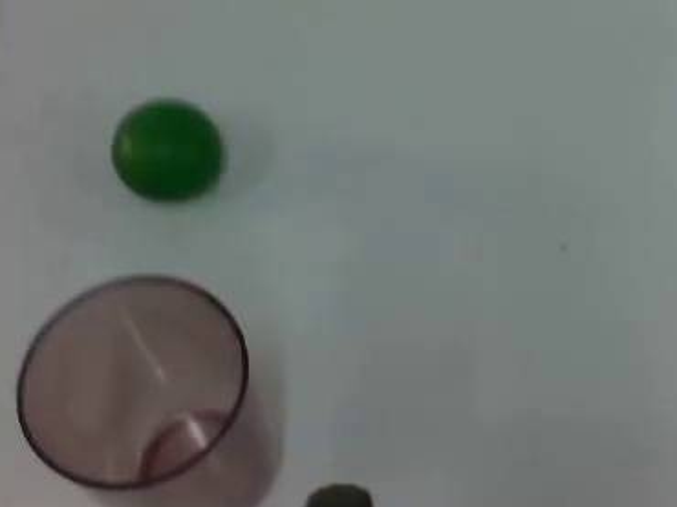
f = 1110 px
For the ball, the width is 4.6 cm.
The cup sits 40.8 cm from the camera.
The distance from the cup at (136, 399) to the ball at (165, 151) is 10.8 cm.
